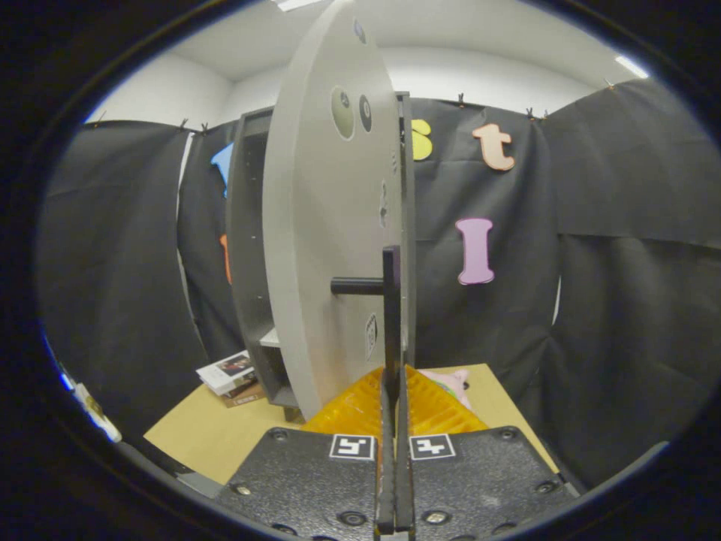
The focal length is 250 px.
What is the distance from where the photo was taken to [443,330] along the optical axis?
0.964 metres

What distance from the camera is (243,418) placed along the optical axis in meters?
0.582

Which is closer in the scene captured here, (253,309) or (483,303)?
(253,309)

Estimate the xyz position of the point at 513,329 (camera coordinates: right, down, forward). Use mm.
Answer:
(679, 302, 921)

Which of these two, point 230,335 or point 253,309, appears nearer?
point 253,309

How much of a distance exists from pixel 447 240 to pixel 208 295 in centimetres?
110.4

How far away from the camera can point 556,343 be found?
84.5 cm

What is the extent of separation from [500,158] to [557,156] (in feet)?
0.955

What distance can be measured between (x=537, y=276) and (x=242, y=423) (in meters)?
1.287

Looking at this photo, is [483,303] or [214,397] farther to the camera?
[483,303]

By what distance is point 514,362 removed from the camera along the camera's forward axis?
94.8 centimetres

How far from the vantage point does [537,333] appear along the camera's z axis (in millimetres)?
903

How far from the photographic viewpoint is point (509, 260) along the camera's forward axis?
87.5 centimetres

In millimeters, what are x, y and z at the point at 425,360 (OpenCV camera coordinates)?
(283, 460, 1004)

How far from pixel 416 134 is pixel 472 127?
0.259m

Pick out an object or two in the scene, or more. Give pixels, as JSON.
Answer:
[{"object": "open grey shoe cabinet", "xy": [249, 248]}, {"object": "pale wooden tabletop", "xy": [202, 436]}]

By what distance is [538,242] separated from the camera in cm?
83.5

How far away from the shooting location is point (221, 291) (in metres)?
1.009
